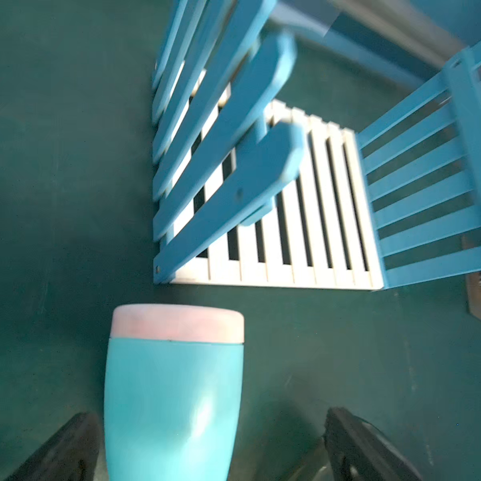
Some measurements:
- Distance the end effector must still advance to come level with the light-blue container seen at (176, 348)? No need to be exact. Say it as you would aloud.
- thirty-five millimetres
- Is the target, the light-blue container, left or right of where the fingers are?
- left
